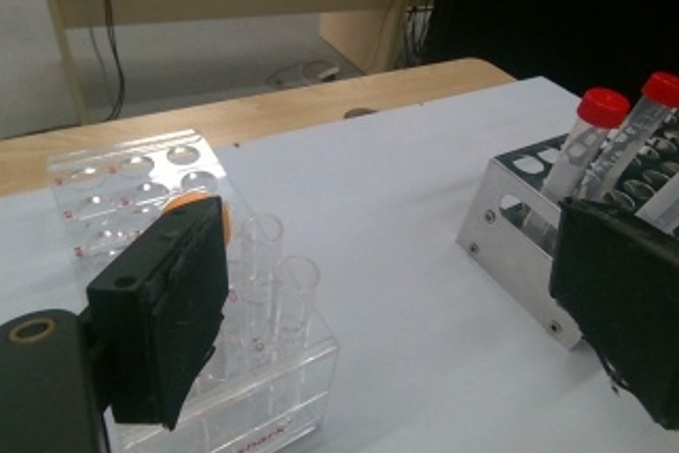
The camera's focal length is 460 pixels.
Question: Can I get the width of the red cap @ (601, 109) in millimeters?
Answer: 21 mm

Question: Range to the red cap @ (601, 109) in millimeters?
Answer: 218 mm

